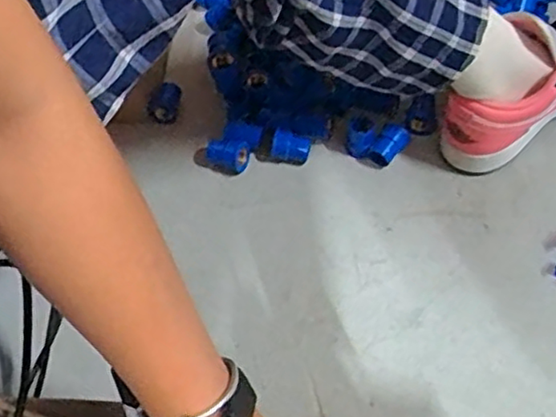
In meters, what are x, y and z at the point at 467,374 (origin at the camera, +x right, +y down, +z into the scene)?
(0.162, 0.142, 0.544)

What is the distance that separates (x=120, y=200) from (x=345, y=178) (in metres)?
0.399

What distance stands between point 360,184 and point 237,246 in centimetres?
14.2

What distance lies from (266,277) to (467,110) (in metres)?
0.246

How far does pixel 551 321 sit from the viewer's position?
56.6 centimetres

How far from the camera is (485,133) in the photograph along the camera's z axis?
0.602 metres

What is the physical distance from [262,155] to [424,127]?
0.567 ft

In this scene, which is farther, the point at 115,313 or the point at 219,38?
the point at 219,38

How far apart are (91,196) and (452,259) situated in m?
0.414

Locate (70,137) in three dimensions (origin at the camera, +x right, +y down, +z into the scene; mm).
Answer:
(-85, -29, 265)

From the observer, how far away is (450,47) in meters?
0.537

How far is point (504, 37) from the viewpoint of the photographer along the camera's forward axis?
0.580m

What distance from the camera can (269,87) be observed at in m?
0.713

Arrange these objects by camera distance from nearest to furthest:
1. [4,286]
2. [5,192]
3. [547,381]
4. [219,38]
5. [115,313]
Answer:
[5,192] < [115,313] < [547,381] < [4,286] < [219,38]

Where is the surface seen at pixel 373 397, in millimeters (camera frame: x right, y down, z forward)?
(81, 160, 540)

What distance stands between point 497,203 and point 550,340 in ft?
0.466

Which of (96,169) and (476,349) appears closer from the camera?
(96,169)

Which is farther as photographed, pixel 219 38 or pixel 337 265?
pixel 219 38

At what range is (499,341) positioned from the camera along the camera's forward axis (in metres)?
0.560

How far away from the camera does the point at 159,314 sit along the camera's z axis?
30.2 centimetres

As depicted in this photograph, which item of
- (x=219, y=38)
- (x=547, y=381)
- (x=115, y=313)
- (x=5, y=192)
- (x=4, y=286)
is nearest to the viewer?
(x=5, y=192)

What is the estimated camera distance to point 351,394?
21.42 inches

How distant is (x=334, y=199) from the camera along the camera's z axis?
646 mm
